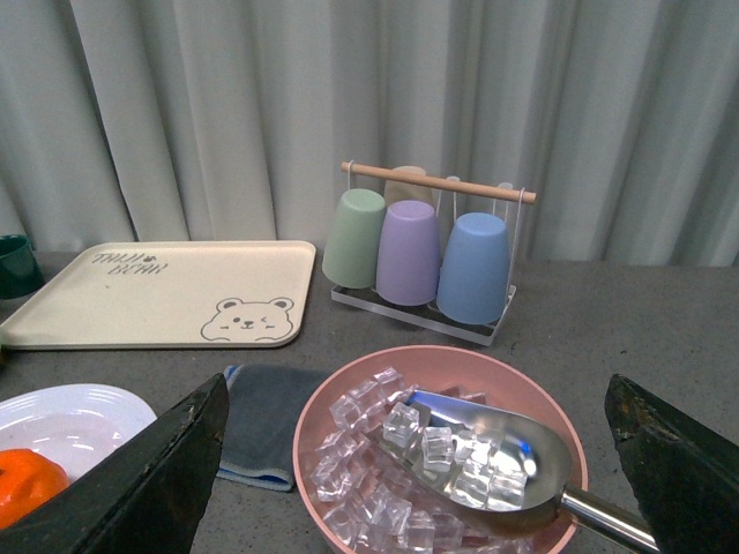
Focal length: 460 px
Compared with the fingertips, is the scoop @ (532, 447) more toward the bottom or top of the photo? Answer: bottom
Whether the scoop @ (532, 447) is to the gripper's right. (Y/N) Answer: Y
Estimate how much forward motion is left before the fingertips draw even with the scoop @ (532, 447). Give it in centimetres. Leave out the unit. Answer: 13.9
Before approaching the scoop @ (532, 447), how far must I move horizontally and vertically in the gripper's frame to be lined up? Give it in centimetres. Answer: right by 10.3 and down by 18.4
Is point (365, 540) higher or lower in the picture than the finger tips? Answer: lower
